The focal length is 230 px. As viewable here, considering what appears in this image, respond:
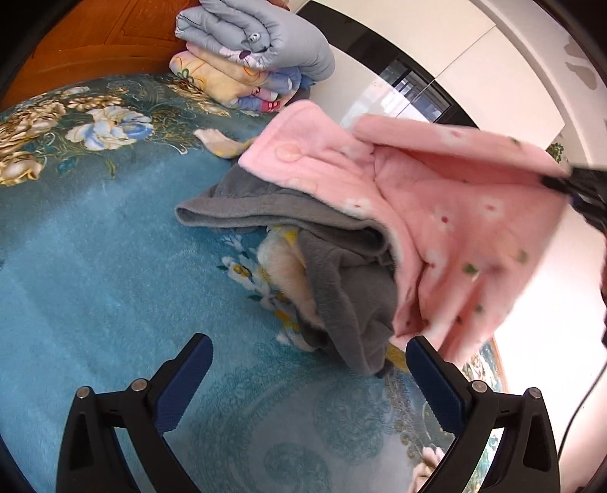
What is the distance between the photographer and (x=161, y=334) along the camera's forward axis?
180mm

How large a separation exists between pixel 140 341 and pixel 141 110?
1.713 ft

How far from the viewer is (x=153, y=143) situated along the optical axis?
0.317m

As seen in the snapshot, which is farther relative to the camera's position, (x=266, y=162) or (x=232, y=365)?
(x=266, y=162)

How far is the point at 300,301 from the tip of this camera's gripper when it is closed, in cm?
8.6

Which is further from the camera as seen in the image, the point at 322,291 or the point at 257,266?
the point at 257,266

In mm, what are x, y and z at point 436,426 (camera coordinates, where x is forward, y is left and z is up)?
(301, -237, -293)

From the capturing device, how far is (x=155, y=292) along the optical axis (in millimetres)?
200

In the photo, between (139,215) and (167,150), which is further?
(167,150)

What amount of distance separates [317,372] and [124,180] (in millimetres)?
371

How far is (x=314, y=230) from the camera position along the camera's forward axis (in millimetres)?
226

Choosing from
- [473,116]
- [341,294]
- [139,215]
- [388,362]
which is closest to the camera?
[341,294]

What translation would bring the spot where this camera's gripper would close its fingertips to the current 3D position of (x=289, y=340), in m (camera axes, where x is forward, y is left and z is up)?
(0.137, 0.020, -0.053)

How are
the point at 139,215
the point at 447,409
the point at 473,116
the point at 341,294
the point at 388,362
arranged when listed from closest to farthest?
the point at 447,409, the point at 341,294, the point at 139,215, the point at 388,362, the point at 473,116

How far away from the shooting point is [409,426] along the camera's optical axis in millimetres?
271

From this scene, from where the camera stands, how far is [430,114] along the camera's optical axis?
125.6 centimetres

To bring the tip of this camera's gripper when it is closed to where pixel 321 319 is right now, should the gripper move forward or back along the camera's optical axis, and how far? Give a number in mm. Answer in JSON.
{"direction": "forward", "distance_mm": 75}

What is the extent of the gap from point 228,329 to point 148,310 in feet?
0.286

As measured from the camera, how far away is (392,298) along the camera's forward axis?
22.5 cm

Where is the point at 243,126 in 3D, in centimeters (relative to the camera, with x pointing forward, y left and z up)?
(59.4, 19.1, 42.4)

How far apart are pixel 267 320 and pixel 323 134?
0.247m

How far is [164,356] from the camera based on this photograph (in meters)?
0.170

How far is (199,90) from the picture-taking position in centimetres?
57.7

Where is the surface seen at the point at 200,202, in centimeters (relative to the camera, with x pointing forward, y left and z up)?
(26.5, 13.3, 8.1)

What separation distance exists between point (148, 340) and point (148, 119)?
474 millimetres

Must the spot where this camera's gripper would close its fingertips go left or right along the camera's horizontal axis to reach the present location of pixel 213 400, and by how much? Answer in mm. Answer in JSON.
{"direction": "left", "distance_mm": 83}

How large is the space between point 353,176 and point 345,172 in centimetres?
1.2
